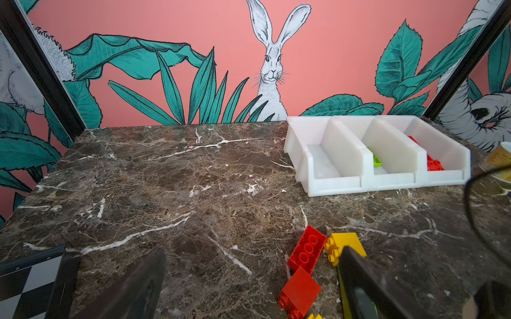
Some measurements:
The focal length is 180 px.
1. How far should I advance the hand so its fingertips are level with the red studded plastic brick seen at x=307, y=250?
Approximately 11.2cm.
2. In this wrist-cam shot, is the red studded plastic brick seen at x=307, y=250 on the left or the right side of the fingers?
Right.
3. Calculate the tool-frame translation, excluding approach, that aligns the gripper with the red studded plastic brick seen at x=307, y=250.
Right: 8.3cm, down: 14.9cm.
